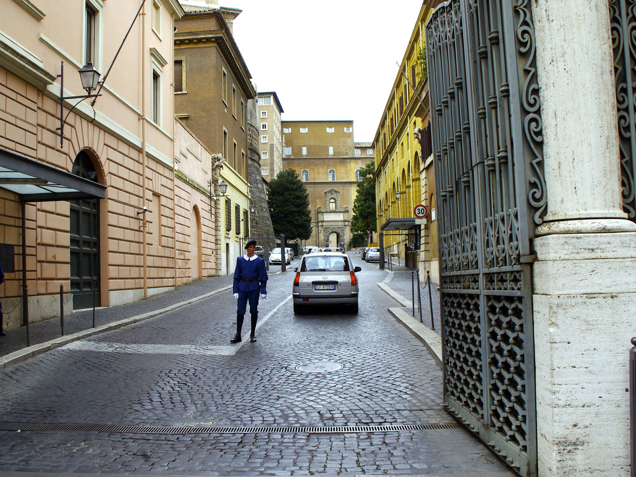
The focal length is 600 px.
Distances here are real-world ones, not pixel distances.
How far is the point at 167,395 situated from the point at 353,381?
2261 mm

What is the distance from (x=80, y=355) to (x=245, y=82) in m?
37.6

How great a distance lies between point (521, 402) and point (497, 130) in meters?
2.00

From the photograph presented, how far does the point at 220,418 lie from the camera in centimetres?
584

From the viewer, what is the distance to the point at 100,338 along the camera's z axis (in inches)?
430

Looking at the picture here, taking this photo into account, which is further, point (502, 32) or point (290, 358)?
point (290, 358)

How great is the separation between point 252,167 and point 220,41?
13.9 meters

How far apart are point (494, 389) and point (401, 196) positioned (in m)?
35.6

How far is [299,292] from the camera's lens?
14.8 metres

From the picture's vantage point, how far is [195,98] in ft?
117

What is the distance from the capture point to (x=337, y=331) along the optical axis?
12044mm

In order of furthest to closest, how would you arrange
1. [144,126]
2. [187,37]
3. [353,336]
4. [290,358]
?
[187,37]
[144,126]
[353,336]
[290,358]

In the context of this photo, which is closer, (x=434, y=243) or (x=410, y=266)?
(x=434, y=243)

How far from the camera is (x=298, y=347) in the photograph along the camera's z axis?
1005cm

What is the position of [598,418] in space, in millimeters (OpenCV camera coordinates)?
(1735, 1121, 3832)

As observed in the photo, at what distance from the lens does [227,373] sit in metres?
7.89

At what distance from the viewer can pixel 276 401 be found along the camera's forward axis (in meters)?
6.48

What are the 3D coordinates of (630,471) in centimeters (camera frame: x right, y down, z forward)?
(194, 145, 384)

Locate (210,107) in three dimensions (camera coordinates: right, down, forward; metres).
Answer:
(-6.43, -7.83, 35.62)

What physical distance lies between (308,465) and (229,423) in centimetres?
135

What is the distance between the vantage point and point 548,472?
3.89 m

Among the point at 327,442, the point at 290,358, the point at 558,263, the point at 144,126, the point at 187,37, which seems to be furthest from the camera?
the point at 187,37

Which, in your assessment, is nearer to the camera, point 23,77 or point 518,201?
point 518,201
